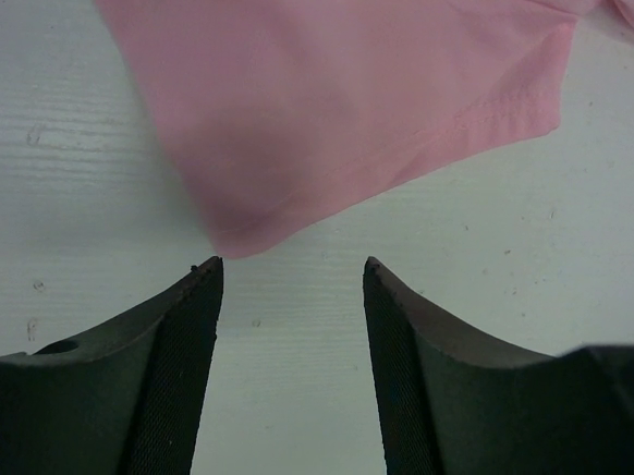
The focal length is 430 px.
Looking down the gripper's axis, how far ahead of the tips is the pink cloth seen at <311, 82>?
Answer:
Around 6.2 cm to go.
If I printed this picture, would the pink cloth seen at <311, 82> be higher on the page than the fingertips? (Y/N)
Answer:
Y.
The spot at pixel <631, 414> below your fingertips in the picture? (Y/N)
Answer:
Y.
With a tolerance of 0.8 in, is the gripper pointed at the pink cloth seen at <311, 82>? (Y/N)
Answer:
N
